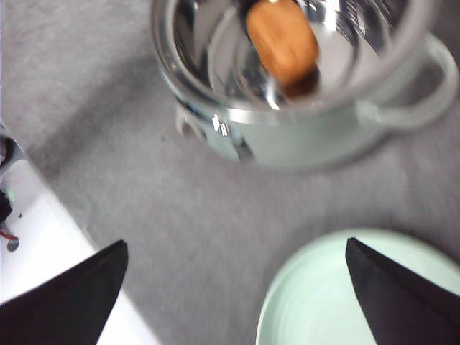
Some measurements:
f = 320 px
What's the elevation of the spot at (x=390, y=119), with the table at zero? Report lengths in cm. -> around 11.6 centimetres
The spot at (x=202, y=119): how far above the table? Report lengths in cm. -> around 11.6 centimetres
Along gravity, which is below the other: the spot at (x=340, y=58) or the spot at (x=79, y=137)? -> the spot at (x=79, y=137)
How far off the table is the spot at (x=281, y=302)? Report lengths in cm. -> around 1.5 centimetres
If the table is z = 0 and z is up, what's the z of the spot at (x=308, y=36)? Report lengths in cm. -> around 9.2 centimetres
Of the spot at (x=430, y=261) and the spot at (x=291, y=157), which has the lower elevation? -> the spot at (x=430, y=261)
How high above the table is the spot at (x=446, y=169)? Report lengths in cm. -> around 0.0 centimetres
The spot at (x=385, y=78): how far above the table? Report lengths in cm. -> around 13.1 centimetres
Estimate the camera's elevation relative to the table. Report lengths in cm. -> around 34.6 centimetres
